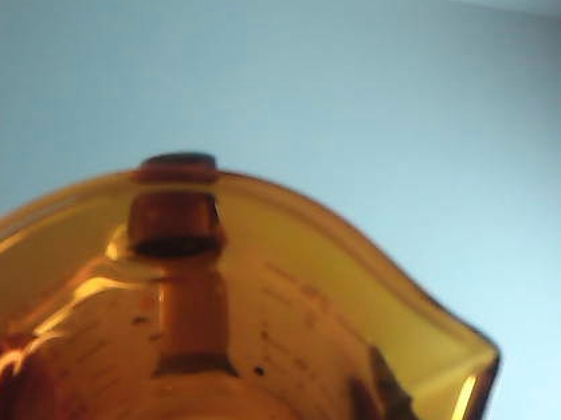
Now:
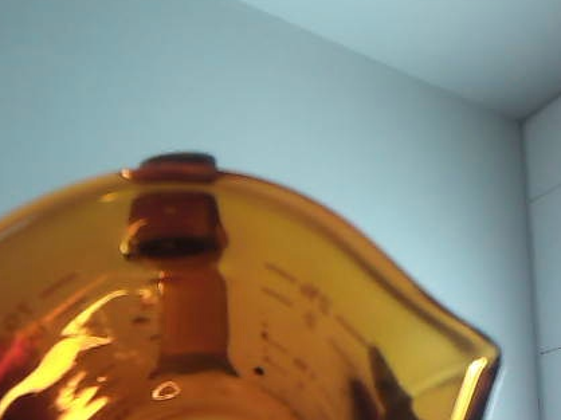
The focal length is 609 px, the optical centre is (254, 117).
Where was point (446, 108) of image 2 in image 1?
[529, 31]
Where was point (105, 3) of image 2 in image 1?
[162, 8]
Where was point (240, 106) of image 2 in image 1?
[314, 78]
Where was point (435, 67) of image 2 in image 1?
out of view
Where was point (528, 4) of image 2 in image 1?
out of view
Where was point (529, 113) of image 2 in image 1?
out of view
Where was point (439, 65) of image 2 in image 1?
out of view
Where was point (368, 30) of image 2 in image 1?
out of view
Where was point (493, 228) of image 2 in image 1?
out of view
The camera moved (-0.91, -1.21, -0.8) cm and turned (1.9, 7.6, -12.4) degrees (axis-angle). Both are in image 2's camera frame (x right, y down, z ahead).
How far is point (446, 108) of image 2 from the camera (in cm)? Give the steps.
In image 1: (529, 31)
Lens distortion: small
Corrected for the turn = (529, 31) rotated by (-1.9, -7.6, 12.4) degrees = (446, 104)
Disparity in y = 104 - 108 = -4 px, too small to triangulate
Depth ≈ 272.4 cm
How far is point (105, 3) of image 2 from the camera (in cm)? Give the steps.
In image 1: (162, 8)
Lens distortion: small
Corrected for the turn = (162, 8) rotated by (-1.9, -7.6, 12.4) degrees = (103, 0)
Disparity in y = 0 - 3 = -3 px, too small to triangulate
Depth ≈ 234.6 cm
